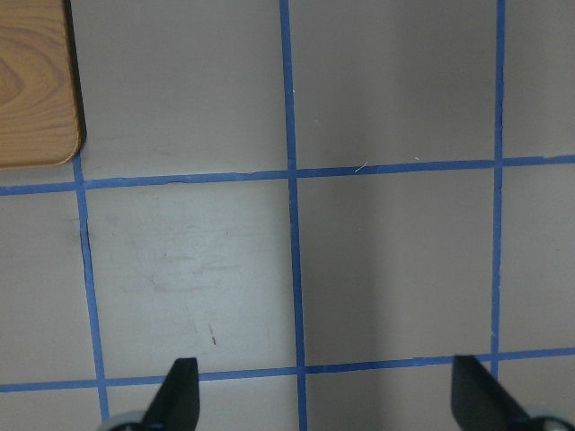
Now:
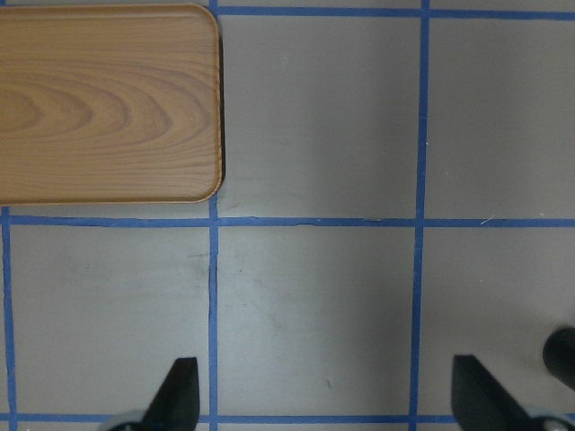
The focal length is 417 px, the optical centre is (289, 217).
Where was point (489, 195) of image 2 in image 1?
[361, 141]
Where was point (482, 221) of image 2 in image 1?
[356, 168]
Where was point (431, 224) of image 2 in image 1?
[304, 174]
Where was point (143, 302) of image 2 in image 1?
[16, 271]
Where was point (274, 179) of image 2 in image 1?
[138, 137]
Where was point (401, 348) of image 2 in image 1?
[283, 301]
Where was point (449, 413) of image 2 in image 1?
[337, 362]
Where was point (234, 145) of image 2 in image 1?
[93, 104]
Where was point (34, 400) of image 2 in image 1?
out of view
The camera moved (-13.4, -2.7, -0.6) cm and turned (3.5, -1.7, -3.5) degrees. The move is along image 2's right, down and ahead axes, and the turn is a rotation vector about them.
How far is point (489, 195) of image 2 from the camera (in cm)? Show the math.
Same point in image 1: (361, 141)
Lens distortion: small
Without the rotation = (361, 141) rotated by (-3.5, 1.7, 3.5) degrees = (377, 172)
Parallax in x = 377 - 489 = -112 px
Pixels from centre = 377 - 289 = 88 px
Depth = (focal length * move right - pixels from centre * move ahead) / parallax = (417 * (-13.4) - 88 * (-0.6)) / (-112) = (-5587.8 - (-52.8)) / (-112) = -5535 / (-112) = 49.4 cm
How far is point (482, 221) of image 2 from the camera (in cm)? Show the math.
Same point in image 1: (356, 168)
Lens distortion: small
Without the rotation = (356, 168) rotated by (-3.5, 1.7, 3.5) degrees = (370, 198)
Parallax in x = 370 - 482 = -112 px
Pixels from centre = 370 - 289 = 81 px
Depth = (focal length * move right - pixels from centre * move ahead) / parallax = (417 * (-13.4) - 81 * (-0.6)) / (-112) = (-5587.8 - (-48.6)) / (-112) = -5539.2 / (-112) = 49.5 cm
